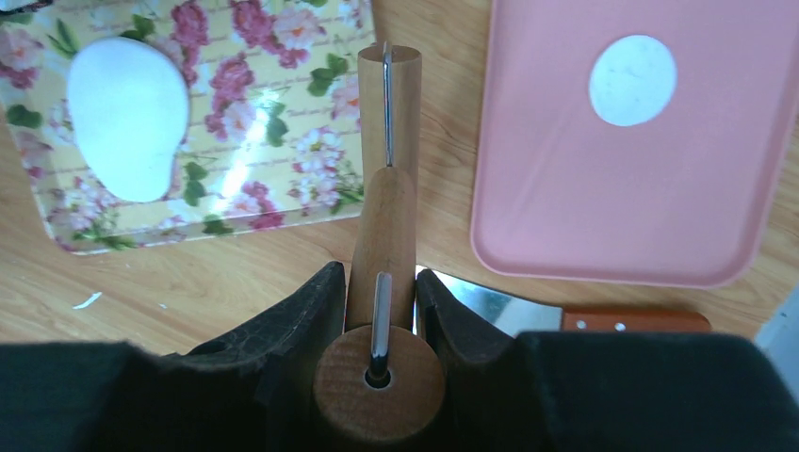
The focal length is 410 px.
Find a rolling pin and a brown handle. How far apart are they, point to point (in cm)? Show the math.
Rolling pin: pixel (378, 377), depth ≈ 8.3 cm
Brown handle: pixel (583, 319), depth ≈ 33.0 cm
Gap across the image ≈ 16.5 cm
Depth gap = 33.0 − 8.3 = 24.7 cm
Straight-line distance = √(gap across the image² + depth gap²) = √(16.5² + 24.7²) = 29.7 cm
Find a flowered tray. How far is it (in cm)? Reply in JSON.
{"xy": [268, 173], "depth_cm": 32.6}
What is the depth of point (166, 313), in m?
0.365
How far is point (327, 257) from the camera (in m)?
0.344
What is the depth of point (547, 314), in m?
0.340
